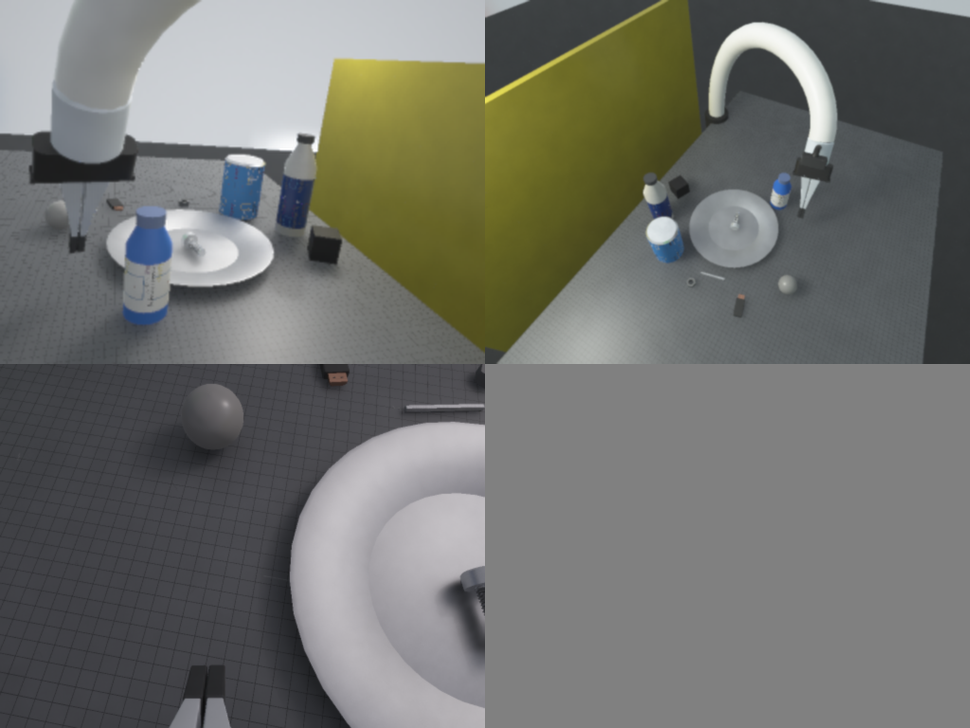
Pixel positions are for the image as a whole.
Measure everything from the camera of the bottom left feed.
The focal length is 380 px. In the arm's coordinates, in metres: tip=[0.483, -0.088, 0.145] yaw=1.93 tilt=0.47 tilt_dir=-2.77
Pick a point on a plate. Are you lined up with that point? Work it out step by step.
Plate: pixel (397, 579)
Where the gripper would land: (213, 685)
Offset right in the picture ≈ 0.115 m
Offset up in the picture ≈ 0.061 m
Picture right, in the arm's axes = (cos(yaw), sin(yaw)) = (cos(1.93), sin(1.93)) = (-0.352, 0.936)
Picture up, in the arm's axes = (-sin(yaw), cos(yaw)) = (-0.936, -0.352)
Move = offset right * picture right + offset up * picture up = 0.115 * (-0.352, 0.936) + 0.061 * (-0.936, -0.352) = (-0.098, 0.086) m
New position = tip + move = (0.483, -0.088) + (-0.098, 0.086) = (0.385, -0.002) m
Length of the move = sqrt((-0.098)^2 + 0.086^2) = 0.130 m
Lined up (within 0.02 m)? 0.130 >= 0.02, so no
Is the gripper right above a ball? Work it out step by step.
Ball: pixel (212, 416)
Where the gripper would land: (213, 685)
Offset right in the picture ≈ 0.000 m
Offset up in the picture ≈ 0.159 m
Picture right, in the arm's axes = (cos(yaw), sin(yaw)) = (cos(1.93), sin(1.93)) = (-0.352, 0.936)
Picture up, in the arm's axes = (-sin(yaw), cos(yaw)) = (-0.936, -0.352)
Move = offset right * picture right + offset up * picture up = 0.000 * (-0.352, 0.936) + 0.159 * (-0.936, -0.352) = (-0.149, -0.056) m
New position = tip + move = (0.483, -0.088) + (-0.149, -0.056) = (0.334, -0.144) m
Length of the move = sqrt((-0.149)^2 + (-0.056)^2) = 0.159 m
Lined up (within 0.02 m)? 0.159 >= 0.02, so no
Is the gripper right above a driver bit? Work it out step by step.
Driver bit: pixel (443, 408)
Where the gripper would land: (213, 685)
Offset right in the picture ≈ 0.174 m
Offset up in the picture ≈ 0.196 m
Picture right, in the arm's axes = (cos(yaw), sin(yaw)) = (cos(1.93), sin(1.93)) = (-0.352, 0.936)
Picture up, in the arm's axes = (-sin(yaw), cos(yaw)) = (-0.936, -0.352)
Move = offset right * picture right + offset up * picture up = 0.174 * (-0.352, 0.936) + 0.196 * (-0.936, -0.352) = (-0.245, 0.094) m
New position = tip + move = (0.483, -0.088) + (-0.245, 0.094) = (0.238, 0.006) m
Length of the move = sqrt((-0.245)^2 + 0.094^2) = 0.262 m
Lined up (within 0.02 m)? 0.262 >= 0.02, so no
